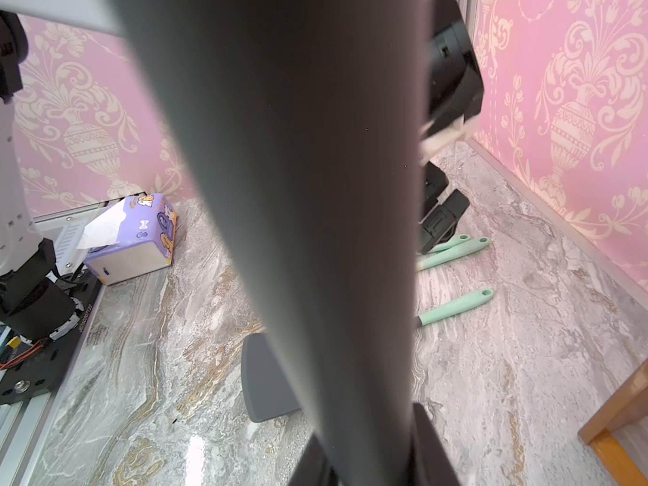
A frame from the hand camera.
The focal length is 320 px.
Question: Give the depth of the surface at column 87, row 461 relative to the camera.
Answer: The camera is 374 mm from the surface at column 87, row 461.

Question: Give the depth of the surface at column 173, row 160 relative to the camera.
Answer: The camera is 716 mm from the surface at column 173, row 160.

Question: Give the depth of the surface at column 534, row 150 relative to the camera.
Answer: The camera is 515 mm from the surface at column 534, row 150.

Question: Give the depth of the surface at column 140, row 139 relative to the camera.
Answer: The camera is 679 mm from the surface at column 140, row 139.

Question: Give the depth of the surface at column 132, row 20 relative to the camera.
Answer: The camera is 35 mm from the surface at column 132, row 20.

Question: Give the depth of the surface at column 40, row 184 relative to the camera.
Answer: The camera is 704 mm from the surface at column 40, row 184.

